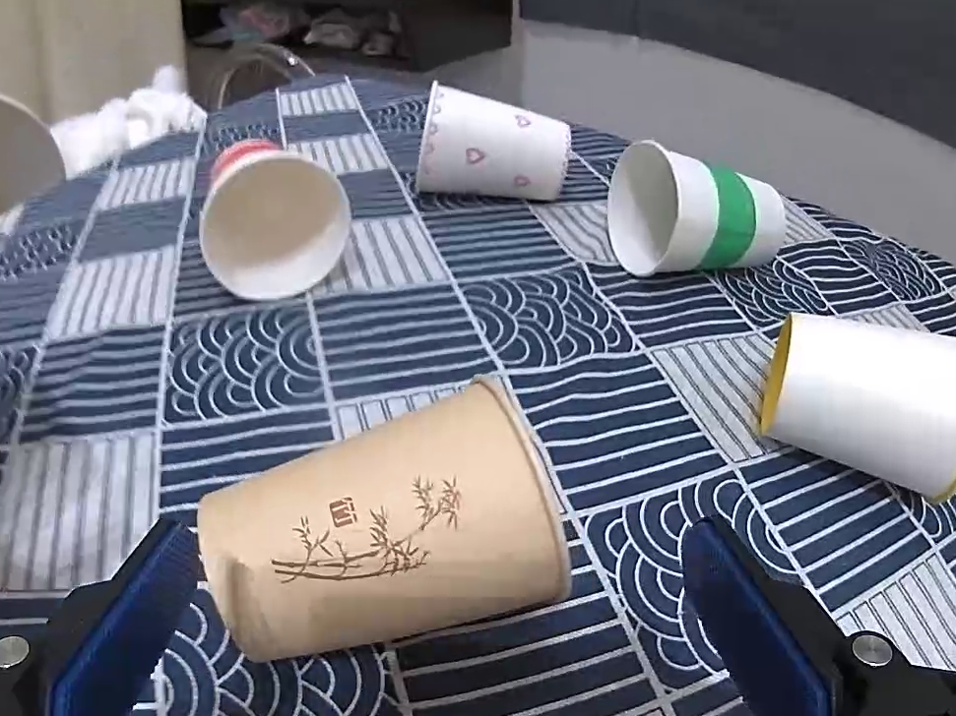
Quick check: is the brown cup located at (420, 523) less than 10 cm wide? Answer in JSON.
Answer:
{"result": true}
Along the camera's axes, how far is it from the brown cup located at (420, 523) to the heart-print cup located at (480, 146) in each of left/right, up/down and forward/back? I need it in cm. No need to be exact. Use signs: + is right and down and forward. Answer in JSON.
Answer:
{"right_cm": 3, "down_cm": -16, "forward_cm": 21}
